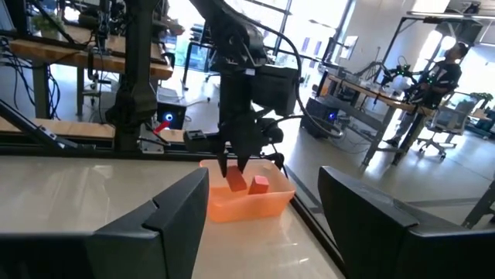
How deep is the red block located at (237, 185) relative to the fingertips, in the gripper's pointing direction (millimeters)? No need to be exact. Tell me briefly.

345 millimetres from the fingertips.

The red block located at (237, 185), left or right of the fingertips, and how much (millimeters)? No need to be exact. Tell me briefly.

Approximately 28 millimetres left.

